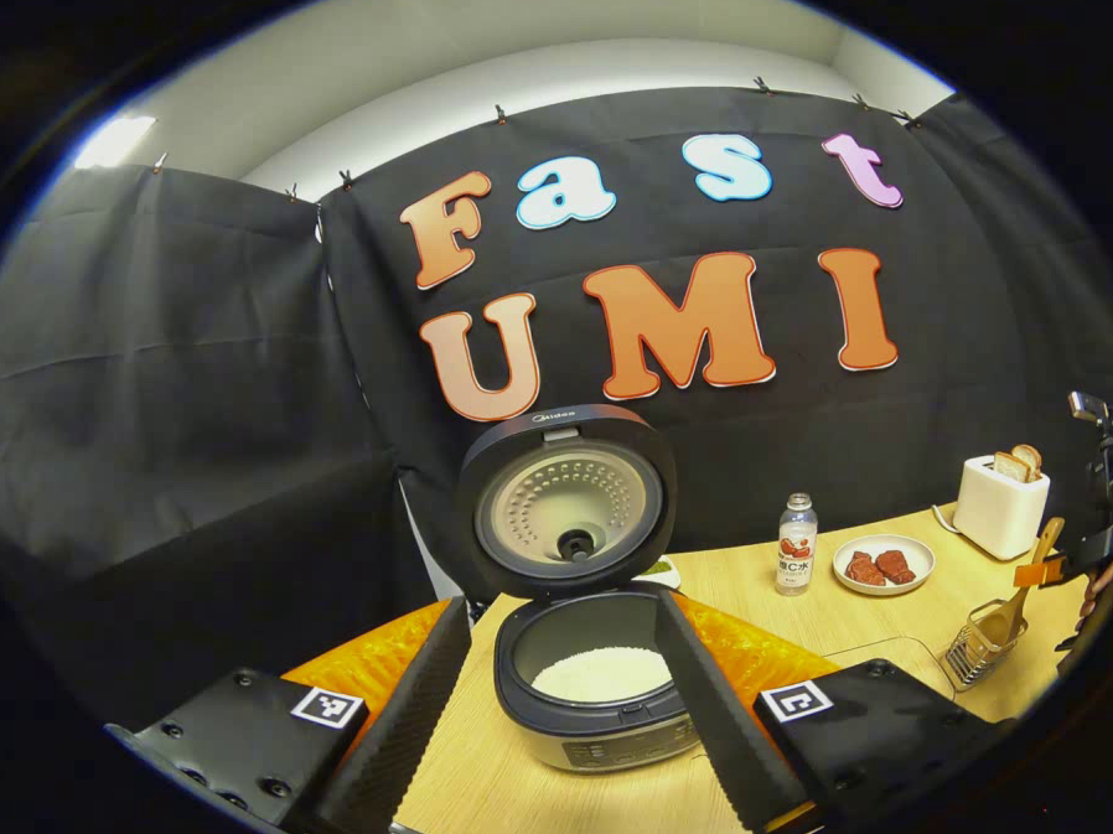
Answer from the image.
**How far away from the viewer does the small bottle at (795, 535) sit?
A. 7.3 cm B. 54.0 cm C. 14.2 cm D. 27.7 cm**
B

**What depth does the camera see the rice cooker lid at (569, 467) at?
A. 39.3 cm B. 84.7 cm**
A

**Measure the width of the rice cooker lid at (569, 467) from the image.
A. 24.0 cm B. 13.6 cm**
A

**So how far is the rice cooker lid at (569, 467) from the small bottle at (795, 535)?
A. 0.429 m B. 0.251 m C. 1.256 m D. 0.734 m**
A

